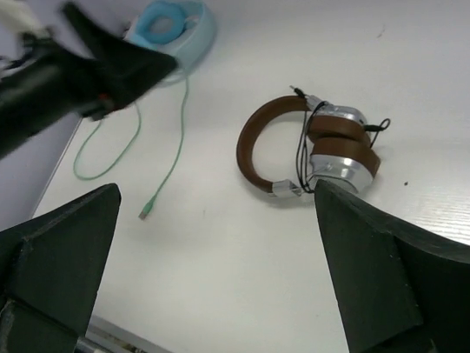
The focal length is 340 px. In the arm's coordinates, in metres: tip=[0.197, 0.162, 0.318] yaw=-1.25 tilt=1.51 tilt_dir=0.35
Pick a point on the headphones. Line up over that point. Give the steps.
Headphones: pixel (343, 159)
Spot straight below the gripper: (359, 309)
Error right in the picture ≈ 0.029 m (measured in the arm's xy plane; from this camera angle, the point appears left of the landing spot)
Error up in the picture ≈ 0.139 m
Picture right, in the arm's axes = (cos(yaw), sin(yaw)) = (cos(-1.25), sin(-1.25)) = (0.315, -0.949)
Picture up, in the arm's axes = (-sin(yaw), cos(yaw)) = (0.949, 0.315)
Move = error right × picture right + error up × picture up = 0.029 × (0.315, -0.949) + 0.139 × (0.949, 0.315) = (0.141, 0.016) m
Target = tip + move = (0.197, 0.162) + (0.141, 0.016) = (0.338, 0.178) m
Length of the move = √(0.141² + 0.016²) = 0.142 m
Already lined up (within 0.02 m)? 0.142 ≥ 0.02, so no
